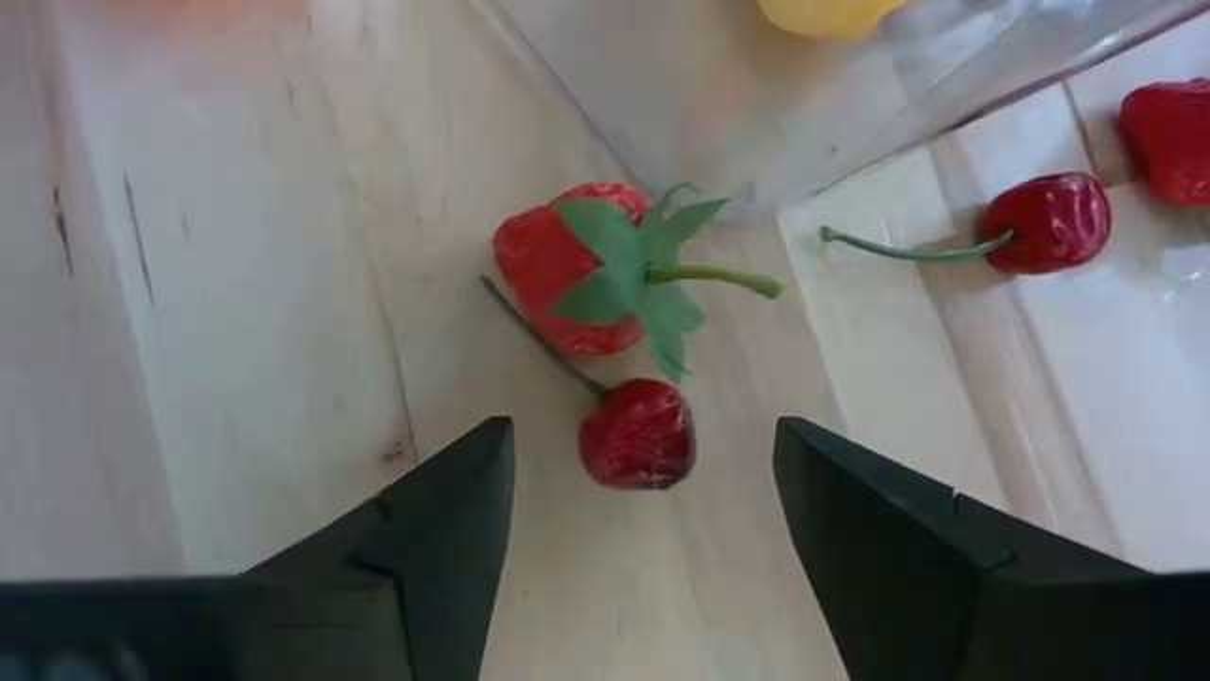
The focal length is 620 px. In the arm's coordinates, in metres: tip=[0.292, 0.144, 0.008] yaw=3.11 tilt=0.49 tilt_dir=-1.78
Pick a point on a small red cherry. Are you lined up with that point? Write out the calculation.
Small red cherry: at (638, 432)
Where the gripper would land: (659, 443)
Offset right in the image ≈ -0.004 m
Offset up in the image ≈ 0.002 m
Image right, in the arm's axes = (cos(yaw), sin(yaw)) = (cos(3.11), sin(3.11)) = (-1.000, 0.032)
Image up, in the arm's axes = (-sin(yaw), cos(yaw)) = (-0.032, -1.000)
Move = offset right · image right + offset up · image up = -0.004 · (-1.000, 0.032) + 0.002 · (-0.032, -1.000) = (0.004, -0.002) m
Target = tip + move = (0.292, 0.144) + (0.004, -0.002) = (0.296, 0.142) m
Distance to move = √(0.004² + (-0.002)²) = 0.004 m
Lined up (within 0.02 m)? 0.004 < 0.02, so yes
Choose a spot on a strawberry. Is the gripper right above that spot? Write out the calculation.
Strawberry: at (577, 265)
Where the gripper would land: (659, 443)
Offset right in the image ≈ -0.016 m
Offset up in the image ≈ 0.031 m
Image right, in the arm's axes = (cos(yaw), sin(yaw)) = (cos(3.11), sin(3.11)) = (-1.000, 0.032)
Image up, in the arm's axes = (-sin(yaw), cos(yaw)) = (-0.032, -1.000)
Move = offset right · image right + offset up · image up = -0.016 · (-1.000, 0.032) + 0.031 · (-0.032, -1.000) = (0.015, -0.032) m
Target = tip + move = (0.292, 0.144) + (0.015, -0.032) = (0.307, 0.112) m
Distance to move = √(0.015² + (-0.032)²) = 0.035 m
Lined up (within 0.02 m)? 0.035 ≥ 0.02, so no
